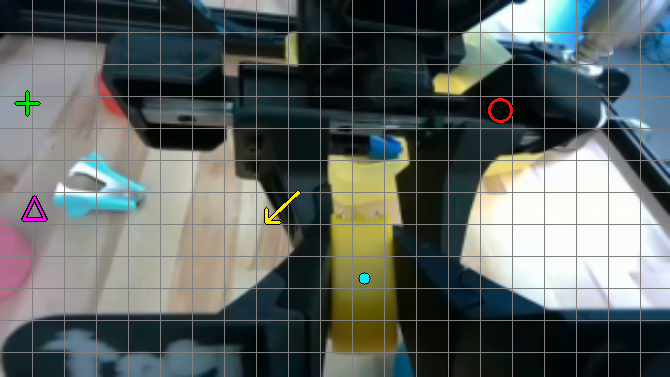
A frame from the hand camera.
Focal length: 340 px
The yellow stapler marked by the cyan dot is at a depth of 3 inches.
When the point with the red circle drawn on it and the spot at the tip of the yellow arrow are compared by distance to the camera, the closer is the point with the red circle drawn on it.
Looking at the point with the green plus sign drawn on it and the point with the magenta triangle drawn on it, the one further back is the point with the green plus sign drawn on it.
